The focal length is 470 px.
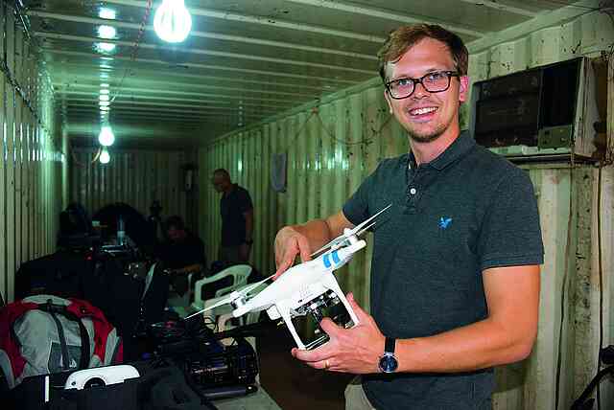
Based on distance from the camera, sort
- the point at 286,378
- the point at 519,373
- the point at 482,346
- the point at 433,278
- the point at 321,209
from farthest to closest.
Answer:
the point at 321,209
the point at 286,378
the point at 519,373
the point at 433,278
the point at 482,346

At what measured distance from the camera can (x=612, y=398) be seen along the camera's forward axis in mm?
2580

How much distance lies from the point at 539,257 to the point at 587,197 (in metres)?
1.91

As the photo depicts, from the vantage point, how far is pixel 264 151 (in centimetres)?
766

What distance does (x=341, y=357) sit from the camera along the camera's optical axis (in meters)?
1.09

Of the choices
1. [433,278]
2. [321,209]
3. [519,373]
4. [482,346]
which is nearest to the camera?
[482,346]

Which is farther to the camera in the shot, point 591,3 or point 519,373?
point 519,373

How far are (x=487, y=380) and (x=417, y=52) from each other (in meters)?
1.02

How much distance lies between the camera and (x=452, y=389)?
136 cm

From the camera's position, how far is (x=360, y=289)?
16.0 feet

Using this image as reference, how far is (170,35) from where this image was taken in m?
2.22

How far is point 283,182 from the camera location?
6.71 metres

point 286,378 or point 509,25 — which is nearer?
point 509,25

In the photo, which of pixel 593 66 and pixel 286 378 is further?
pixel 286 378

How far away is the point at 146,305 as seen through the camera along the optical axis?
11.0ft

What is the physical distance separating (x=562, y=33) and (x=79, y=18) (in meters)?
3.13

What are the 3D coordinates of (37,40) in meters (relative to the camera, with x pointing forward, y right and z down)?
(3.66, -2.09, -1.28)

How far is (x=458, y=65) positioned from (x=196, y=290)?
4.05 m

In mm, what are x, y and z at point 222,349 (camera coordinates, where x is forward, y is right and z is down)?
(2221, -400, 680)

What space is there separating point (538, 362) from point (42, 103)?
5.04 meters

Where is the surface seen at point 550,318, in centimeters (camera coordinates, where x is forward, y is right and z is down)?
(292, 151, 70)

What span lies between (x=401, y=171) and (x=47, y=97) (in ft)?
16.5

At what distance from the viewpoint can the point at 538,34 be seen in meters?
3.03
